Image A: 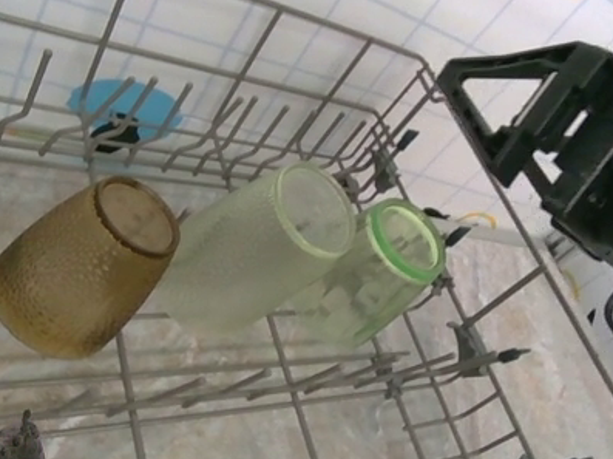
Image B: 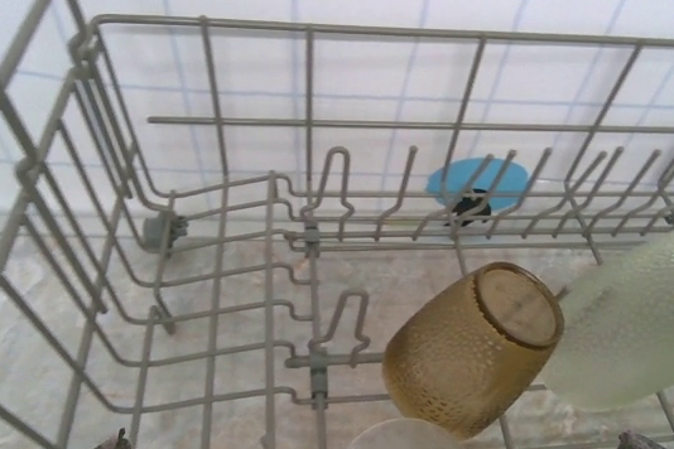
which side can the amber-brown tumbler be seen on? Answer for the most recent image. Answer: right
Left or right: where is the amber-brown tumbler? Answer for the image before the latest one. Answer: left
